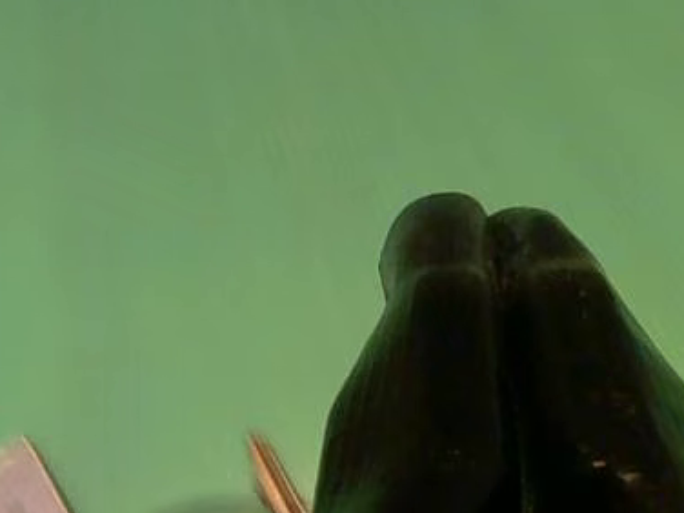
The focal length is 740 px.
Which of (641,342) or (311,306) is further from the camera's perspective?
(311,306)

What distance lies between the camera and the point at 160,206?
0.783ft

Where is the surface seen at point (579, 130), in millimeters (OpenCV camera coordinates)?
(74, -39, 223)

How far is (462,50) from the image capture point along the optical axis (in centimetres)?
25.5

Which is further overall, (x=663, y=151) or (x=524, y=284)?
(x=663, y=151)

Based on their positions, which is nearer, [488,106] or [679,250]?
[679,250]

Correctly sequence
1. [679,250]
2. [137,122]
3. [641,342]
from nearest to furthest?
[641,342] → [679,250] → [137,122]

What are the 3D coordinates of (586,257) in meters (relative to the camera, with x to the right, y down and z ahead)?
(0.026, 0.000, 0.077)

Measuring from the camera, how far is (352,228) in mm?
218

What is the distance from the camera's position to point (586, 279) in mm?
71

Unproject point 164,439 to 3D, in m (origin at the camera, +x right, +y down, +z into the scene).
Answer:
(-0.043, 0.044, 0.191)

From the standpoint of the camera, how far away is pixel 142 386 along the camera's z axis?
20.1 centimetres

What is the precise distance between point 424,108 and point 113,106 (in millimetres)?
114

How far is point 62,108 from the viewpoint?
278mm

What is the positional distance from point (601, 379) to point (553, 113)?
182 mm

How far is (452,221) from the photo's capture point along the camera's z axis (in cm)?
8.7

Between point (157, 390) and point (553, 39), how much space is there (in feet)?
0.563

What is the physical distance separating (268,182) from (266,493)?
3.81 inches

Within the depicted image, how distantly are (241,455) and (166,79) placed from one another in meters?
0.151

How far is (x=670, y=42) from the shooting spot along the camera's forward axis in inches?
9.32

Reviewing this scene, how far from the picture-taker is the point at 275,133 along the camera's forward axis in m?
0.248

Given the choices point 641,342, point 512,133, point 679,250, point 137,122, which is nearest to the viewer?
point 641,342

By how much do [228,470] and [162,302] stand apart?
0.055 metres
